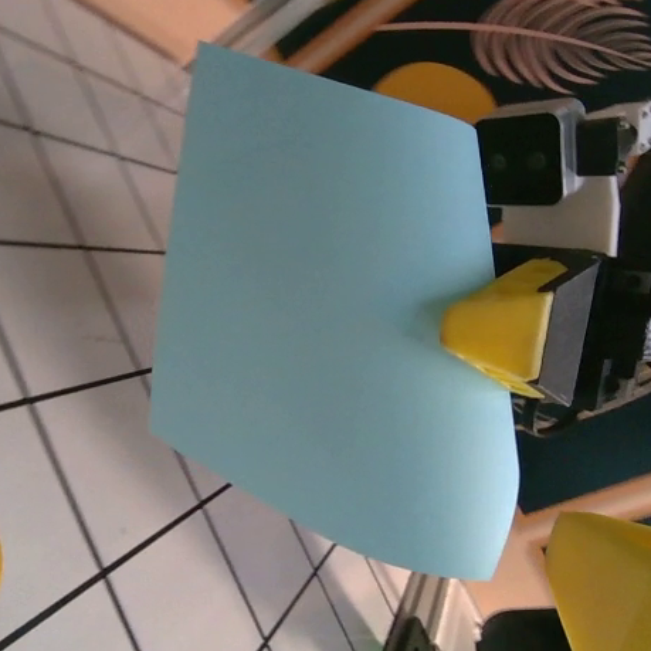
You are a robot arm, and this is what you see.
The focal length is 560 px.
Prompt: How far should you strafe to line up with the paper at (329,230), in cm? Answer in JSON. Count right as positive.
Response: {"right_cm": 2.3}

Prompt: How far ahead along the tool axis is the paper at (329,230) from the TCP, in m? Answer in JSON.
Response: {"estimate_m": 0.139}

